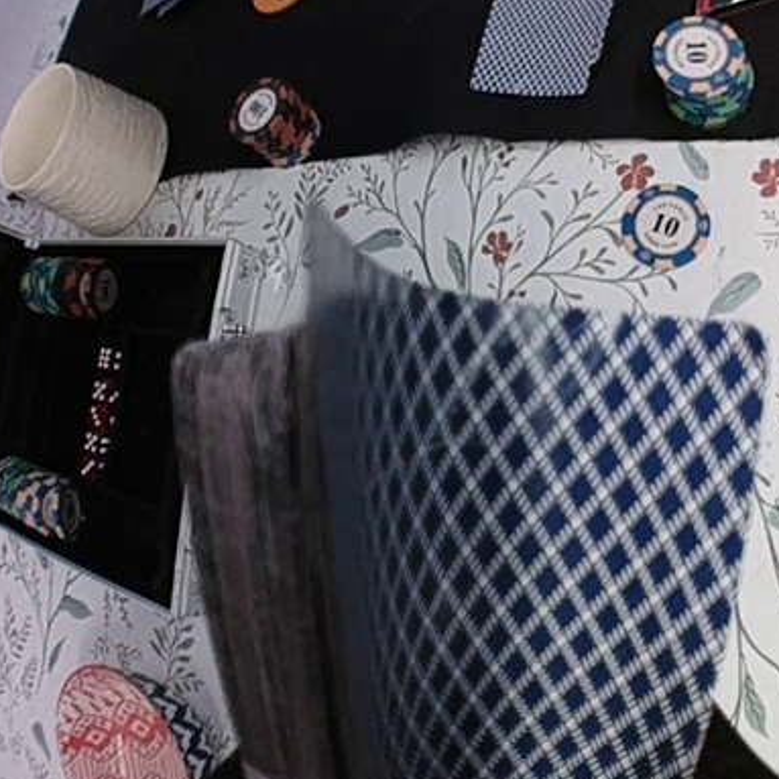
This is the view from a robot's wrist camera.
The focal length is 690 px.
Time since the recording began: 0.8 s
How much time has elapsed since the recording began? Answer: 0.8 seconds
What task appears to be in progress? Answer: Handling items from a poker set
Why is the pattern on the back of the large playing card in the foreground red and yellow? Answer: The pattern on the card is blue and white, not red and yellow.
In your own frame, how far and which ways do you need to move to touch the cup at (82, 149)? Answer in centimetres. Answer: left by 25.1 / up by 1.1 / forward by 30.5
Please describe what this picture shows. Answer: A close view of a tabletop with a floral covering shows a large blue-and-white patterned card back in the foreground, with poker chips, a cream cup, and an open case containing chips and red dice around it.
